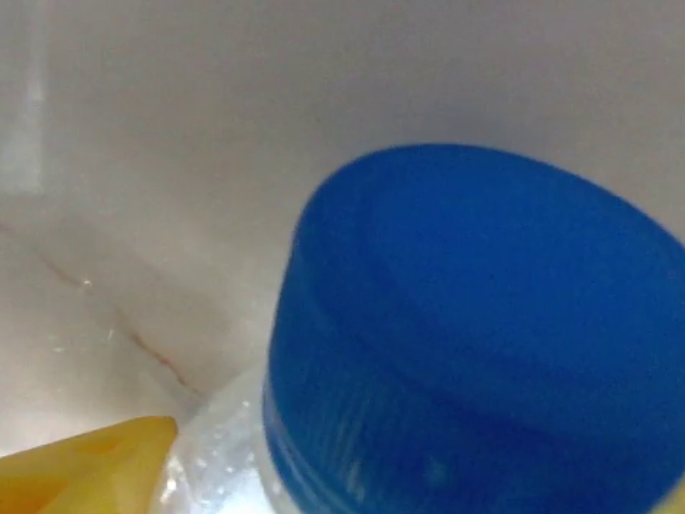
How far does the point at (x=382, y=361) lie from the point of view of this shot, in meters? Its depth is about 0.057 m.
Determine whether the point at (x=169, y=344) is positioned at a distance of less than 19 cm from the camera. yes
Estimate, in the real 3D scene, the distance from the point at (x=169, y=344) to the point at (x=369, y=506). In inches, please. It's about 1.5 in.
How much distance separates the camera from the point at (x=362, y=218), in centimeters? It's about 6.0 cm away.
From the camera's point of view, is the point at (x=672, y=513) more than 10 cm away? no
